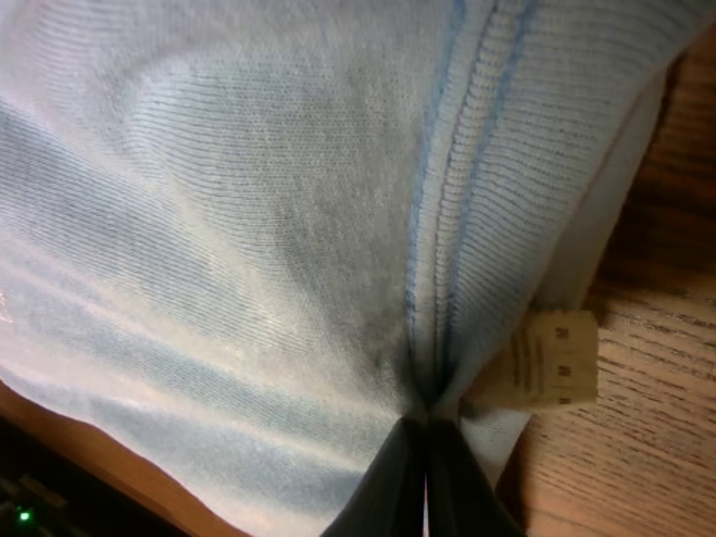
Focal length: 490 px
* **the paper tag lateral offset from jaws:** 22 millimetres to the right.
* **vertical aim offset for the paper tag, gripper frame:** 13 millimetres up.
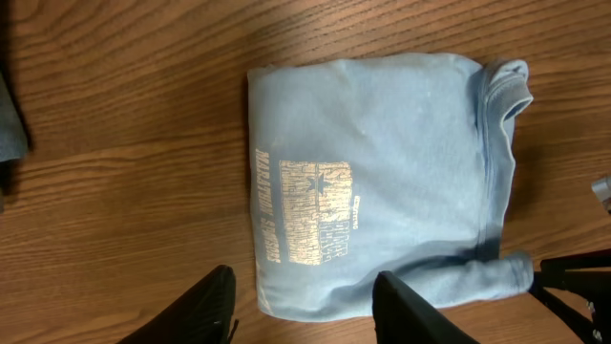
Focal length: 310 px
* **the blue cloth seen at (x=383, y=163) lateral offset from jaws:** 56 millimetres to the right.
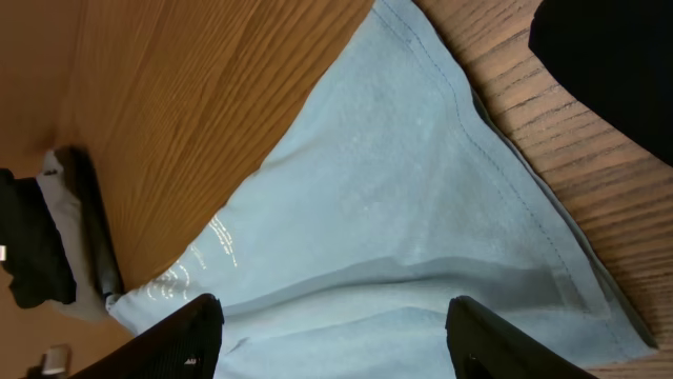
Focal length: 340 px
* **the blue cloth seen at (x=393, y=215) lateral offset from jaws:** 36 millimetres to the right.
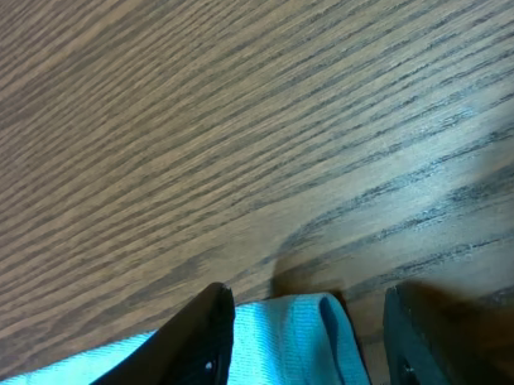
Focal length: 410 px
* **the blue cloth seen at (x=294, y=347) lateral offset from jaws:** 3 millimetres to the left.
